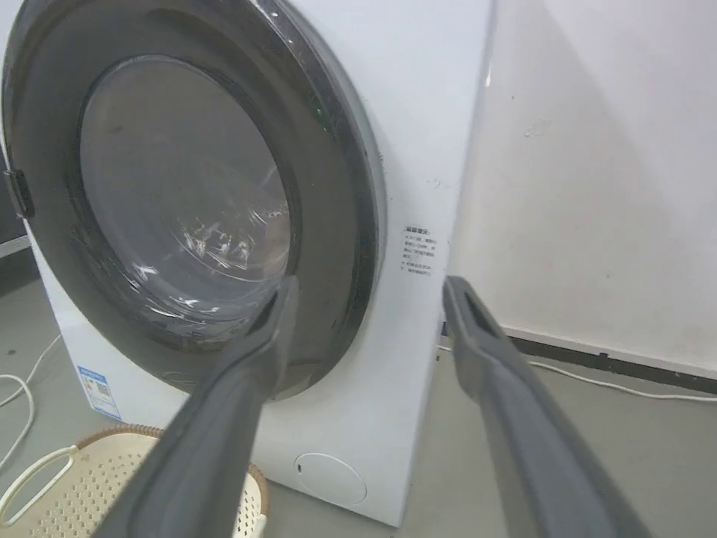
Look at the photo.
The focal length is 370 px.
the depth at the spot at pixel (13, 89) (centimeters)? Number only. 39.0
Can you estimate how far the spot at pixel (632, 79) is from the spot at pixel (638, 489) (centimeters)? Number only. 74.9
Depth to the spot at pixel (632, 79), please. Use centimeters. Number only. 65.5
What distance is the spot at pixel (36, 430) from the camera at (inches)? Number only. 26.8
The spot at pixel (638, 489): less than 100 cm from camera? yes
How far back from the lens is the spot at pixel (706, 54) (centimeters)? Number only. 60.3
